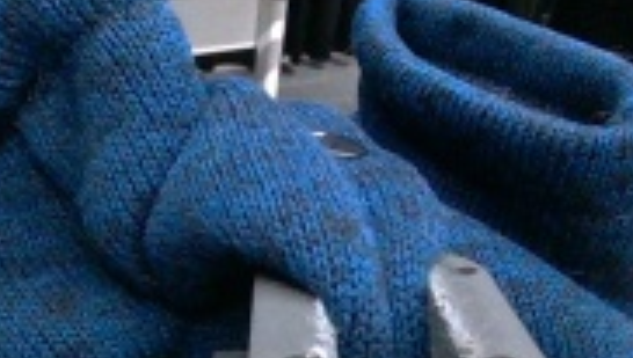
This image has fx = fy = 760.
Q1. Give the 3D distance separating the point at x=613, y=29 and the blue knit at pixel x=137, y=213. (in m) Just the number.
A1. 1.731

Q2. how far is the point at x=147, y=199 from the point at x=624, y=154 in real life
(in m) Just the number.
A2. 0.076

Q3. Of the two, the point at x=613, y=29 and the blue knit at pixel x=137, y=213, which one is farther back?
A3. point at x=613, y=29

